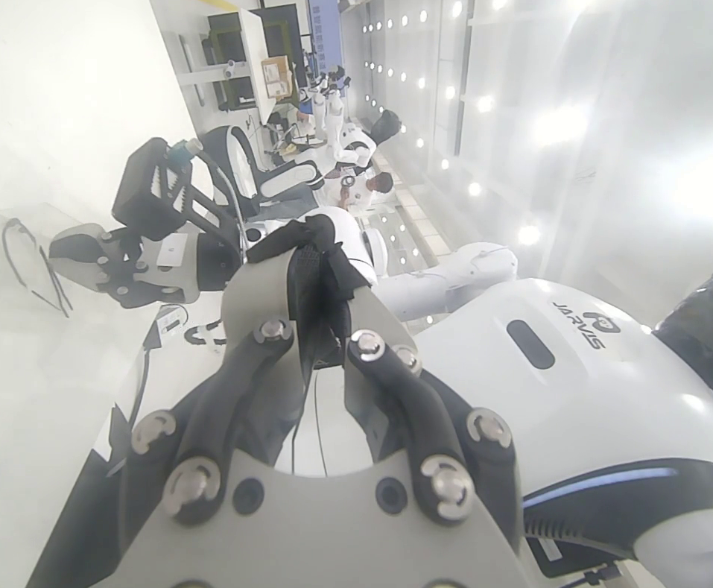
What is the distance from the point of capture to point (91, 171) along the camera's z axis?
0.354 metres

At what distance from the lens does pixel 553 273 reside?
14.398 feet

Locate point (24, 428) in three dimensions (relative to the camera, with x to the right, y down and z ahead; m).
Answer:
(-0.270, 0.107, 0.261)

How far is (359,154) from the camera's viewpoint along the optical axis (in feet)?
7.963

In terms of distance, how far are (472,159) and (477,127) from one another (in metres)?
0.469

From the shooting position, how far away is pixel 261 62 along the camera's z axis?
6.376 feet

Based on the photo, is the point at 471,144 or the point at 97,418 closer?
the point at 97,418

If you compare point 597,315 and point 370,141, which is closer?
point 597,315

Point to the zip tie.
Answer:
(317, 397)

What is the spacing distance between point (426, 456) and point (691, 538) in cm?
40.6

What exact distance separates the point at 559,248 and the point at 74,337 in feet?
15.639

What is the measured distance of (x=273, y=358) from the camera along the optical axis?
0.287 feet

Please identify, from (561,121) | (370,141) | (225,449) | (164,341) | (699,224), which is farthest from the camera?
(561,121)

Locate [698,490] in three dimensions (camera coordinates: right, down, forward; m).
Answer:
(0.287, 0.162, 0.328)

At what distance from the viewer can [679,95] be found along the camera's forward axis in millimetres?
2688

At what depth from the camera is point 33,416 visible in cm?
27.0

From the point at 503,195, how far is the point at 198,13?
13.955 feet

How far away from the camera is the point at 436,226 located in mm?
5948
